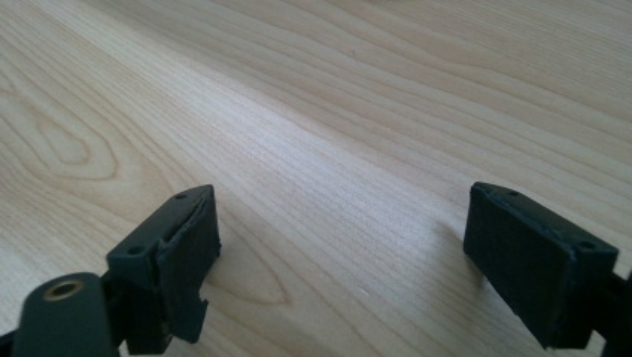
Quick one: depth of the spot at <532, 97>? The depth is 5.4 inches.
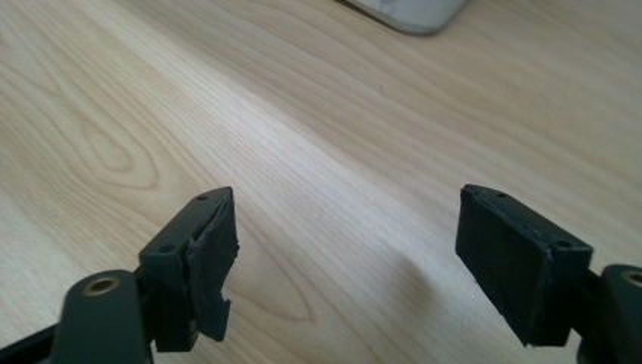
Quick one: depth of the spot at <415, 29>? The depth is 7.0 inches.
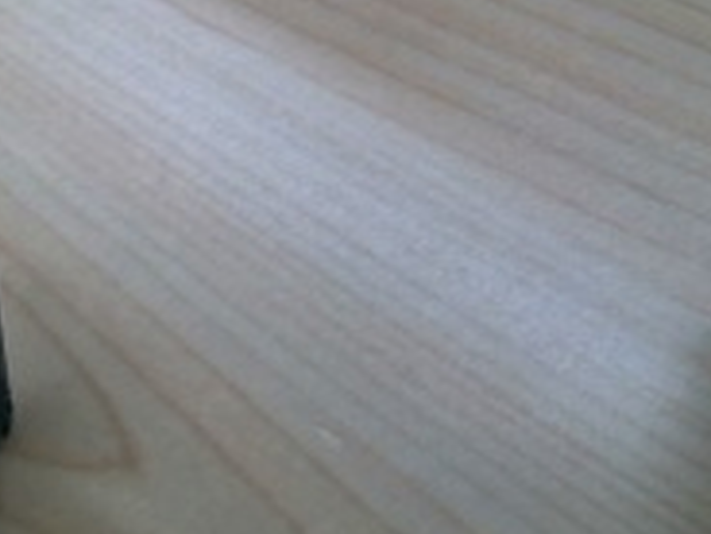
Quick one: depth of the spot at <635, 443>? The depth is 4.1 inches.
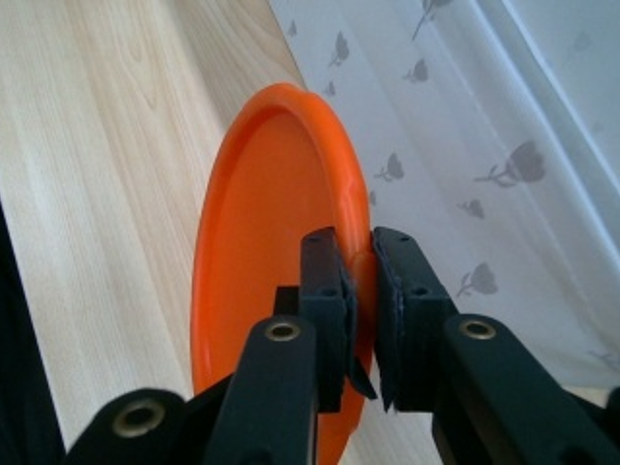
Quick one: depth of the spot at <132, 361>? The depth is 11.7 inches.
